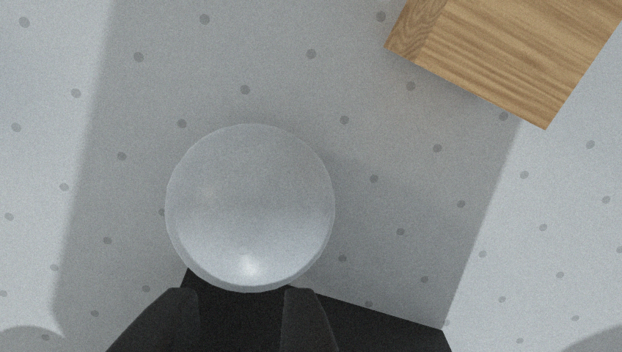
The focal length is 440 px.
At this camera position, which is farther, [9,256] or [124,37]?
[9,256]

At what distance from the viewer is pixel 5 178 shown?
187 millimetres

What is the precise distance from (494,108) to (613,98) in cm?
5.0

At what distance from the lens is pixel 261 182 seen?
133 millimetres

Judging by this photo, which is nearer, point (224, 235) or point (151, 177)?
point (224, 235)

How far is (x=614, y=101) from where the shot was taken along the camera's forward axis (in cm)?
18.4

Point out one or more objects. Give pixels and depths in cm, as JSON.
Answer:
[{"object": "cube", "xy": [507, 48], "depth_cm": 12.7}, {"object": "ball", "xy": [249, 207], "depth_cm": 13.1}]

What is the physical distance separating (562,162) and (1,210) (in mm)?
248

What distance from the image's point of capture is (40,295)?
209mm

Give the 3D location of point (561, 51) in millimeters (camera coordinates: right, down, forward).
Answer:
(73, -36, 128)

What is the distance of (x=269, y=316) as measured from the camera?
0.185m

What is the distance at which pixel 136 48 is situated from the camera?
6.65 inches

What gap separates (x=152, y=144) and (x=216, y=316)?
7.5 centimetres

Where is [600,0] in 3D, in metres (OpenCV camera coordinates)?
(0.081, -0.049, 0.123)

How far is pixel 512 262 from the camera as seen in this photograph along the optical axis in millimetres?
211

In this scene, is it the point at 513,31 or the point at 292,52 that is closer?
the point at 513,31

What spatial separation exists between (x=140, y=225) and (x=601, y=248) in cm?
21.7

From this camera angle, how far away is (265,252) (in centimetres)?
13.4
